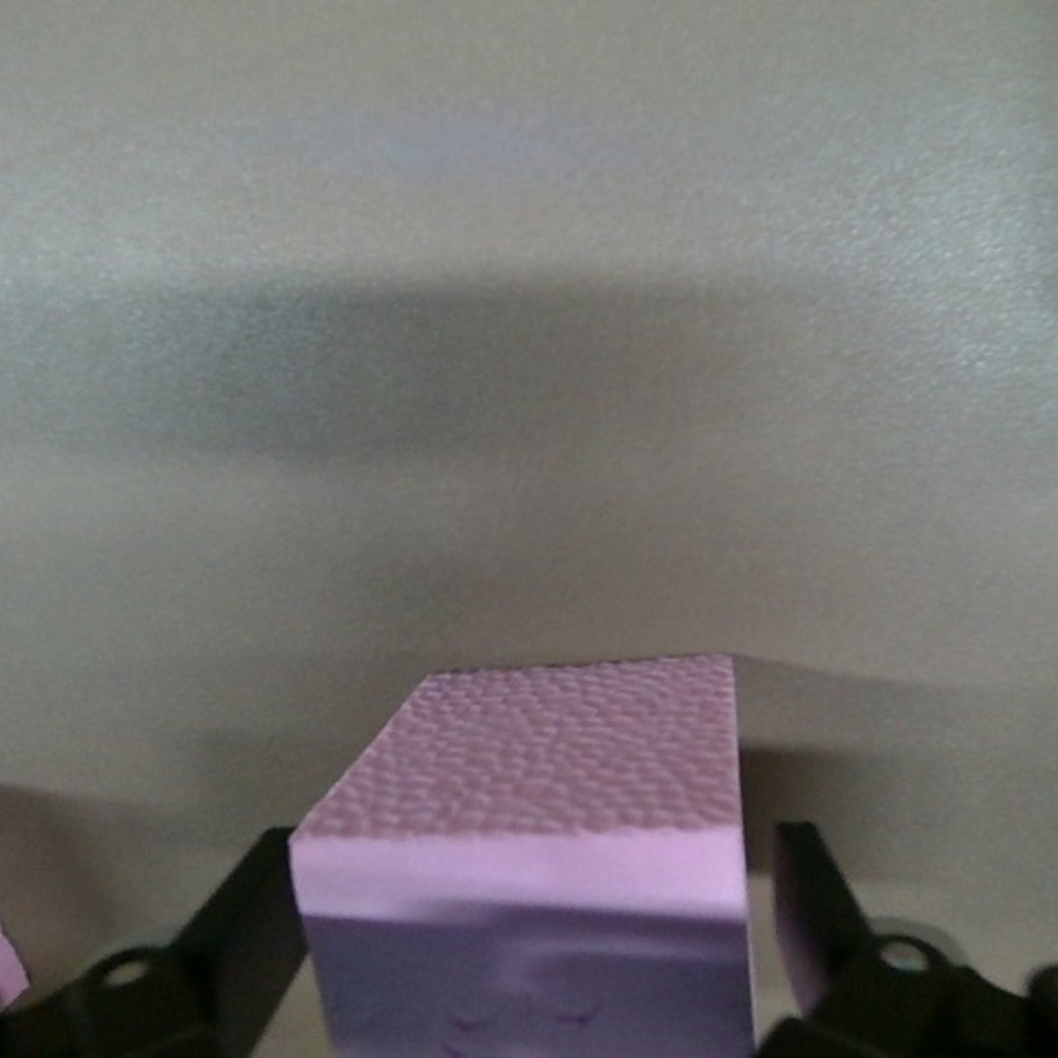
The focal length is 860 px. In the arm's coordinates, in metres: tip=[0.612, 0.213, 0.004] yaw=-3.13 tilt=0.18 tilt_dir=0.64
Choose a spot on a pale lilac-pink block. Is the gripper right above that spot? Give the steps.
Pale lilac-pink block: at (519, 876)
Spot straight below the gripper: (544, 842)
Gap right in the image ≈ 0.007 m, ignoring height (the point only appears left of the landing spot because of the viewpoint)
Gap up in the image ≈ 0.026 m, ignoring height (the point only appears below the landing spot because of the viewpoint)
Image right, in the arm's axes = (cos(yaw), sin(yaw)) = (cos(-3.13), sin(-3.13)) = (-1.000, -0.012)
Image up, in the arm's axes = (-sin(yaw), cos(yaw)) = (0.012, -1.000)
Move = gap right × image right + gap up × image up = 0.007 × (-1.000, -0.012) + 0.026 × (0.012, -1.000) = (-0.007, -0.026) m
Goal = tip + move = (0.612, 0.213) + (-0.007, -0.026) = (0.605, 0.187) m
Distance to move = √((-0.007)² + (-0.026)²) = 0.027 m
Lined up (within 0.02 m)? 0.027 ≥ 0.02, so no
